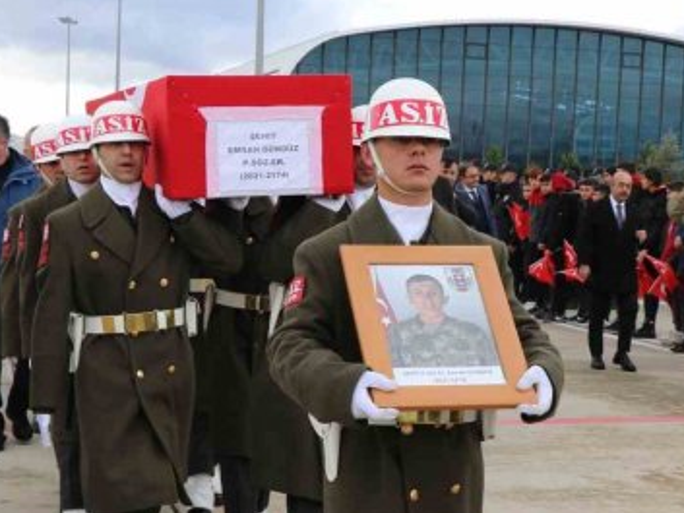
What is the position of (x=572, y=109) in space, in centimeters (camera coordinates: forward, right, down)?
(6962, 1171, -746)

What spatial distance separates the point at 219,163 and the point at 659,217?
10921 millimetres

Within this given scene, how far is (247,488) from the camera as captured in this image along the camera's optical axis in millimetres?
5943

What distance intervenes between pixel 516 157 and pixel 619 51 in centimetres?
810

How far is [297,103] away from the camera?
531 cm

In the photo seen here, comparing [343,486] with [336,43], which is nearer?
[343,486]

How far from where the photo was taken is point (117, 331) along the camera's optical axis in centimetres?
505

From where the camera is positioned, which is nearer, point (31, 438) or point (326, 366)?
point (326, 366)

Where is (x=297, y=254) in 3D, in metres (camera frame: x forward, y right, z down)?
(3.58, -0.12, 0.00)

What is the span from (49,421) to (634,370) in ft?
26.5

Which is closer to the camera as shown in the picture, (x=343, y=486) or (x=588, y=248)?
(x=343, y=486)

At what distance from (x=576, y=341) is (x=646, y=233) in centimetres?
155

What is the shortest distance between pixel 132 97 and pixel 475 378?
10.4ft

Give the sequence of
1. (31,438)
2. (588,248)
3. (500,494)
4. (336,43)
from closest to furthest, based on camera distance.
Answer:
(500,494) → (31,438) → (588,248) → (336,43)

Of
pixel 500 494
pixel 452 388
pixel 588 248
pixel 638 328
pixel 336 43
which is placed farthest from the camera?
pixel 336 43

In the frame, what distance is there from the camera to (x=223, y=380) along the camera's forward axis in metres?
5.79

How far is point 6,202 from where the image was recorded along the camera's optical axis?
8.66 meters

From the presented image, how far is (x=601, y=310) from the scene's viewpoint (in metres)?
12.9

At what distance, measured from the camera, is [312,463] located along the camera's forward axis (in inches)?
203

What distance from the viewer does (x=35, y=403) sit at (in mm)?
4996

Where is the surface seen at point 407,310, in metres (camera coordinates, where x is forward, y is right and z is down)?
(3.29, 0.16, 0.13)

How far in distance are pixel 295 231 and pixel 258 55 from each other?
2611cm

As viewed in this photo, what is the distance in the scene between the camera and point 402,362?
3182 millimetres
